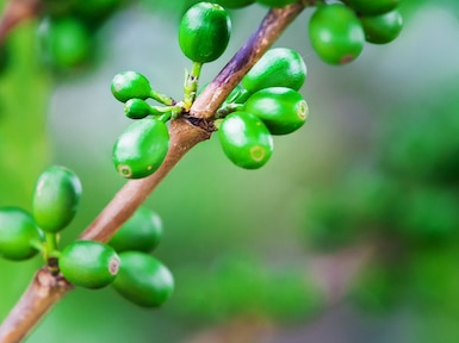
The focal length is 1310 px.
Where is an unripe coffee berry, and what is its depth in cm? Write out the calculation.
Position in the image: (56, 198)
Opposite edges: (48, 231), (63, 167)
Size in pixels = √((63 - 48)² + (231 - 167)²) = 66 px
Physical size ≈ 1.5 cm
Depth = focal length · physical size / size in pixels = 1310 · 1.5 / 66 = 29.8 cm
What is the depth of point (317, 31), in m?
0.295
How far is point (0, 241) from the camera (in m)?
0.302
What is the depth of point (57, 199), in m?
0.291
